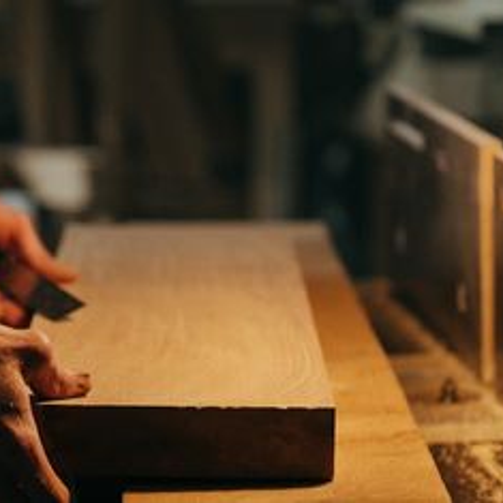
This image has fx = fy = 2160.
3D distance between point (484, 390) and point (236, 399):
0.4 meters.
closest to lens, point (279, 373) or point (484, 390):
Point (279, 373).
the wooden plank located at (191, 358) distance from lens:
1.7 meters.
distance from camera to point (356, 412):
1.8 meters.
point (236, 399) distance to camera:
1.6 meters.
